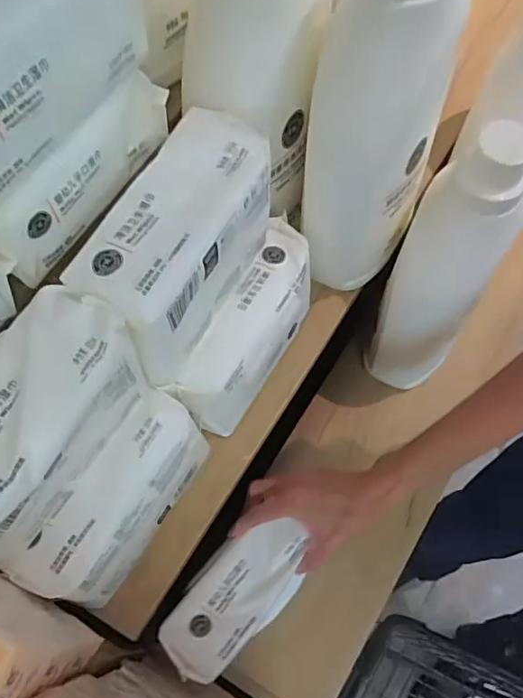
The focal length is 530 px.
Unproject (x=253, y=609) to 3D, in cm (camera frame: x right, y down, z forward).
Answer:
(-0.6, 25.6, 47.0)

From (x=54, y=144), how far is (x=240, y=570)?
0.38 meters

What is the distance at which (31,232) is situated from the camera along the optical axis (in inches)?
16.17

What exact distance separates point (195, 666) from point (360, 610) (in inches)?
8.52

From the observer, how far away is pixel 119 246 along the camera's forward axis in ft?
1.28

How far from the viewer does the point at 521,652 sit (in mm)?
700

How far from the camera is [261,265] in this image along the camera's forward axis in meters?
0.51

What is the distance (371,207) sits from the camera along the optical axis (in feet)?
2.27

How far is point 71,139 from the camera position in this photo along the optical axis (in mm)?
419

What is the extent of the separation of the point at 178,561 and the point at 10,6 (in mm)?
420

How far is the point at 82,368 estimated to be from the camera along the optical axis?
0.34m

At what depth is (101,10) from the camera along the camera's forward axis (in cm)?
39.4

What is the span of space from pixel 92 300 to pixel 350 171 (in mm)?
390

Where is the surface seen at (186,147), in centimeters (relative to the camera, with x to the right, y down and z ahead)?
(-5.5, -14.0, 43.4)

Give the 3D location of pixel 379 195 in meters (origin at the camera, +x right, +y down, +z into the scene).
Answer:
(0.144, -0.169, 0.683)

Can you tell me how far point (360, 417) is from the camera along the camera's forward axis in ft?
2.21
